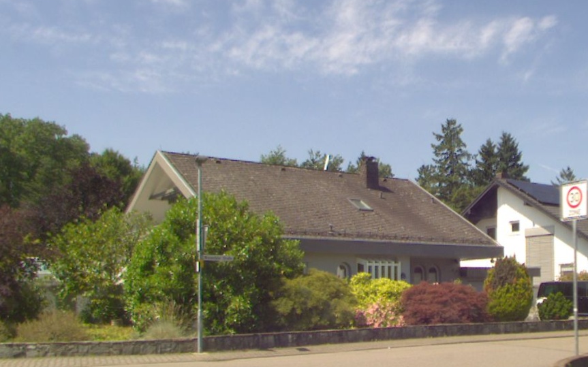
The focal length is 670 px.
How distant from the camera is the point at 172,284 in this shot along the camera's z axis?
2052 cm

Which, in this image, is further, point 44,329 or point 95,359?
point 44,329

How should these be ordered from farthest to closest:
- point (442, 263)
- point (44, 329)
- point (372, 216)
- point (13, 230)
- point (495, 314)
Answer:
point (442, 263) → point (372, 216) → point (495, 314) → point (13, 230) → point (44, 329)

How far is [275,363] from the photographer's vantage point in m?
14.7

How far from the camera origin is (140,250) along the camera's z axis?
76.3 ft

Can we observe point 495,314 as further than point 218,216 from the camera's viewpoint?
Yes

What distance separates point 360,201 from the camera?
3106cm

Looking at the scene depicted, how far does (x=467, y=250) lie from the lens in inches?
1154

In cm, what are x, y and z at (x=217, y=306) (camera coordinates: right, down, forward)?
(-225, 352, 2033)

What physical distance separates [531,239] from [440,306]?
747 inches

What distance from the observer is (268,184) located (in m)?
30.0

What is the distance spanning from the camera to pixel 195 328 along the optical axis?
20436 millimetres

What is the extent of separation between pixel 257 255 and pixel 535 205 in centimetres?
2291

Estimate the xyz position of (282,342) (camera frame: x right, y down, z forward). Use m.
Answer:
(-0.35, 4.39, 19.25)

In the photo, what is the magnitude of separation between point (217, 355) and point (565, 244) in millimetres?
26017

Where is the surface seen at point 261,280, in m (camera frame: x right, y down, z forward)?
(-1.00, 2.88, 21.07)

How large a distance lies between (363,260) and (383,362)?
1245 centimetres

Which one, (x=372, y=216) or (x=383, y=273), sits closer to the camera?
(x=383, y=273)

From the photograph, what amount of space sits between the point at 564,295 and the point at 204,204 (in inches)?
598

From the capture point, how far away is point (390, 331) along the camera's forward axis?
20.7 metres

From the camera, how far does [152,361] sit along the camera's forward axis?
16.8 meters

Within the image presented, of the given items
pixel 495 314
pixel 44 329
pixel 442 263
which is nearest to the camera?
pixel 44 329

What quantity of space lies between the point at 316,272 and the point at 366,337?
2916 mm
